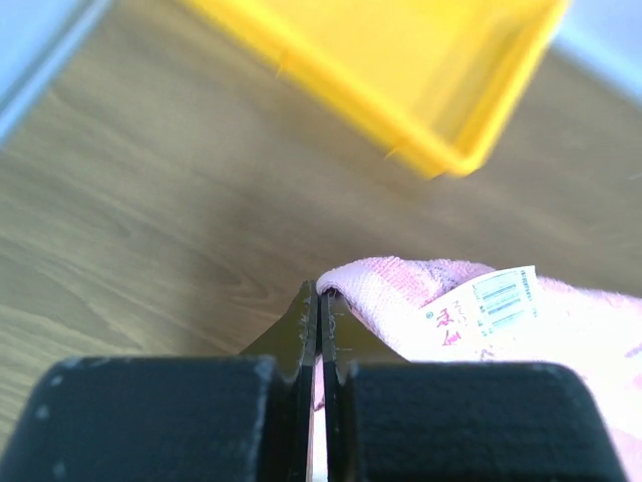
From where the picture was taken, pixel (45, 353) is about 27.8 centimeters away.
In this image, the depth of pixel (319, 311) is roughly 11.0 centimeters.
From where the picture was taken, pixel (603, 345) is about 17.4 centimeters away.
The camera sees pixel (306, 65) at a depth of 31.9 centimeters.
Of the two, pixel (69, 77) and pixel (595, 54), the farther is pixel (595, 54).
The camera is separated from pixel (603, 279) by 40.3 centimeters.
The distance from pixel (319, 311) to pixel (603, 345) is 14.6 centimeters.
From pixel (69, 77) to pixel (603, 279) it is 53.8 centimeters.
